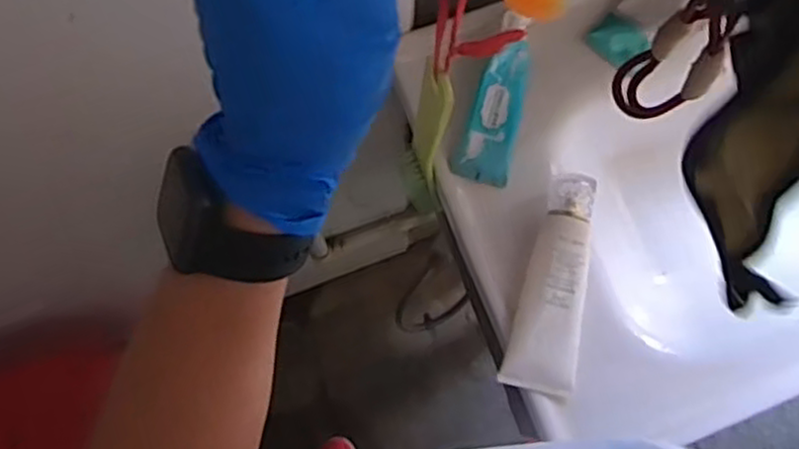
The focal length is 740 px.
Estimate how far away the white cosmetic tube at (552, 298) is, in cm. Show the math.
Endpoints: (589, 175), (531, 391)
True span ≈ 17.6 cm
Span in pixels = √((589 - 531)² + (391 - 175)²) = 224 px
Depth = focal length × true span / span in pixels = 740 × 17.6 / 224 = 58.1 cm
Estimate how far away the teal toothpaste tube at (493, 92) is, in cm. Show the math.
Endpoints: (516, 14), (475, 181)
True span ≈ 14.4 cm
Span in pixels = √((516 - 475)² + (181 - 14)²) = 172 px
Depth = focal length × true span / span in pixels = 740 × 14.4 / 172 = 62.0 cm
